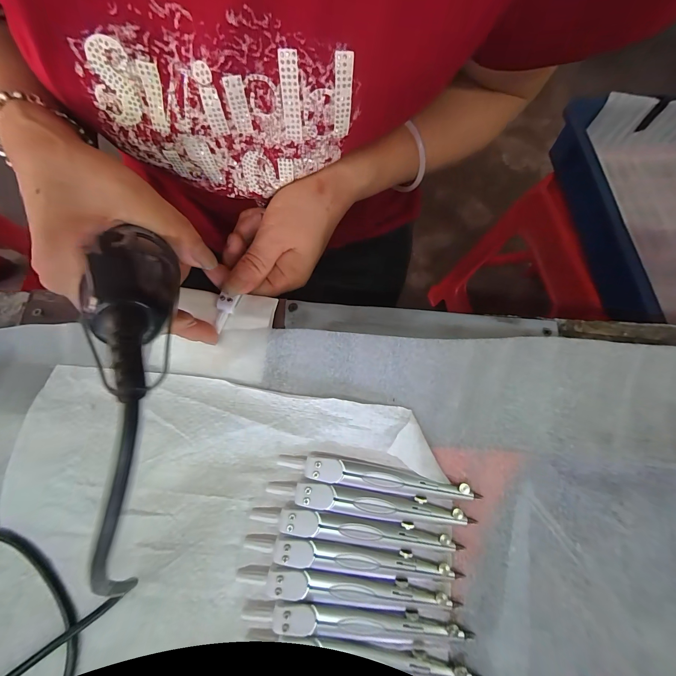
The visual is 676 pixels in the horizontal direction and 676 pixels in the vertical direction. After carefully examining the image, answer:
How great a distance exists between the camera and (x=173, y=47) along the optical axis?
167 mm

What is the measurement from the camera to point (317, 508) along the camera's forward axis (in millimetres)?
191

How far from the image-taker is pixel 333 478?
197mm

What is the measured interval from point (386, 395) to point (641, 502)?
0.175m

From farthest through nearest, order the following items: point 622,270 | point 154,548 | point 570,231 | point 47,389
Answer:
point 570,231, point 622,270, point 47,389, point 154,548

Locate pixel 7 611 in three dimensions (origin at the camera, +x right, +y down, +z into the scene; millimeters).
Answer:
(-193, 160, 181)

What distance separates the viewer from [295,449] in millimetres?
206

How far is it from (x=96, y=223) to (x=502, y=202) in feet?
4.004

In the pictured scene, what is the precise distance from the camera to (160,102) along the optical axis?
0.601 feet

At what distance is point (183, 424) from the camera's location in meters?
0.210

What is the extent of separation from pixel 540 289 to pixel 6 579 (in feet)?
3.874

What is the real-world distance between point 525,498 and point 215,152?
30.3cm

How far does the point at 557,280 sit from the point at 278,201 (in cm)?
48.4

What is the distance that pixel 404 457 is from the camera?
0.635 ft

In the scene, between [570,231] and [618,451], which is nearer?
[618,451]

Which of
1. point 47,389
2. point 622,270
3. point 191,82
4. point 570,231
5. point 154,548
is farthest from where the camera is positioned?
point 570,231

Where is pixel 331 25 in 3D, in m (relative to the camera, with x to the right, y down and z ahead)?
(-0.003, -0.149, 0.148)

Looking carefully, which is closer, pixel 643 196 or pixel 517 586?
pixel 517 586

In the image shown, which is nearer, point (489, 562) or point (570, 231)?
point (489, 562)

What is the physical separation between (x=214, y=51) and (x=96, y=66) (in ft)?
0.251

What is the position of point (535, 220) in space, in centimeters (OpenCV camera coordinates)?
(33.9, -20.2, 53.2)

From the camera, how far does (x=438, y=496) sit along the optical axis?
199 millimetres

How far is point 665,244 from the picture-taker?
0.459m
